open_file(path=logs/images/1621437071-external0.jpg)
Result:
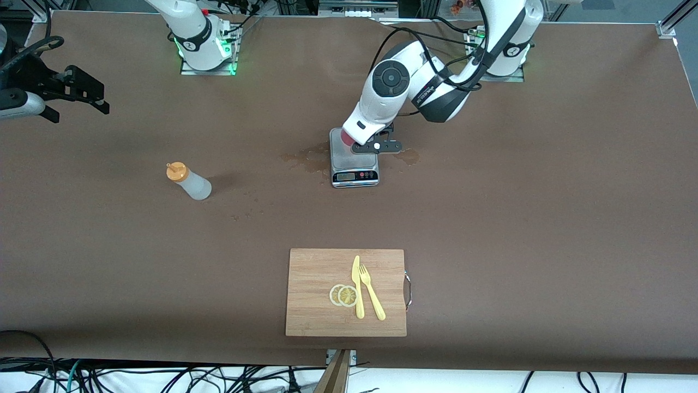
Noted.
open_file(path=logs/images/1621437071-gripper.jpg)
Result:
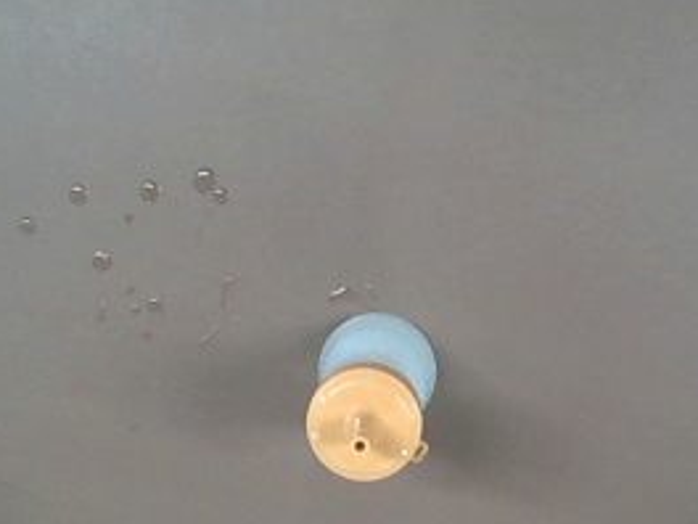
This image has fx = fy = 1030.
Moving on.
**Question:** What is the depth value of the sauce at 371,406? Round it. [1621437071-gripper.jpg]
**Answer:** 45 centimeters

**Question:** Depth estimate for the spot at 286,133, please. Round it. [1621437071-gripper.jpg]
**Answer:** 62 centimeters

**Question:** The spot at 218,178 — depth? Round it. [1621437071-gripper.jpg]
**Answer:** 62 centimeters

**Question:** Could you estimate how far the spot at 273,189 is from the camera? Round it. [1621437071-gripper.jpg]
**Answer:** 62 centimeters

